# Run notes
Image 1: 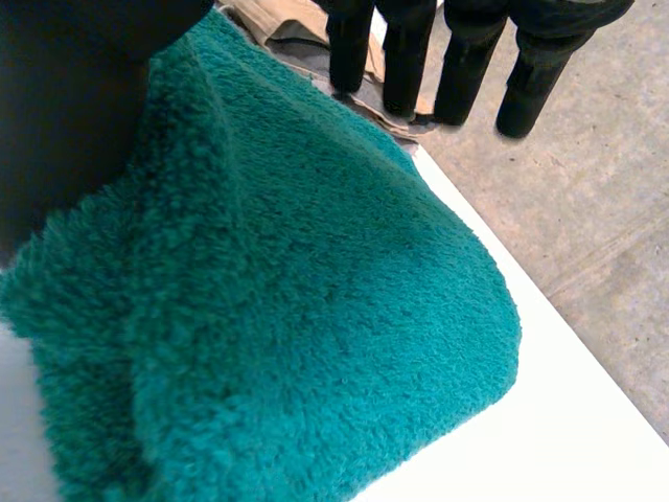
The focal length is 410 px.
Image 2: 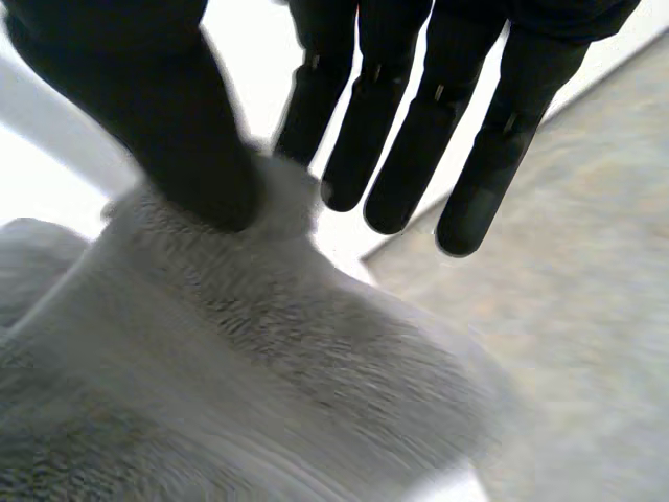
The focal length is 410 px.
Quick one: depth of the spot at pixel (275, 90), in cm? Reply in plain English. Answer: It's about 59.6cm away.
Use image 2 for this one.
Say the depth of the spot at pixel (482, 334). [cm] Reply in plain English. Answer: 64.8cm from the camera.
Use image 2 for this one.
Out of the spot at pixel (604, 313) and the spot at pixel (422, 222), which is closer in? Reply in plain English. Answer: I'd say the spot at pixel (604, 313).
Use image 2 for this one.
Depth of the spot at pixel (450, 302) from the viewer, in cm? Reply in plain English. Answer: The depth is 71.3cm.
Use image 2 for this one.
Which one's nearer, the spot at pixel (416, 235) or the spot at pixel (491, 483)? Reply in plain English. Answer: The spot at pixel (491, 483) sits closer.
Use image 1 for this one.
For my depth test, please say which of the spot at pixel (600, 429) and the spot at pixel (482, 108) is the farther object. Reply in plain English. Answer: I think the spot at pixel (482, 108).
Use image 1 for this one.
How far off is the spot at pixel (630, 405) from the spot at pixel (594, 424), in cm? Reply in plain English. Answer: Estimated: 25.0cm.
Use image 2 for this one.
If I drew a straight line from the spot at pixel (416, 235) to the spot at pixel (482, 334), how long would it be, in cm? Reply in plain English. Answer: My estimate is 25.8cm.
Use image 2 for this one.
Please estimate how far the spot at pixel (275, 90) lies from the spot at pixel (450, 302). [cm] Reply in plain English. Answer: Close to 44.7cm.
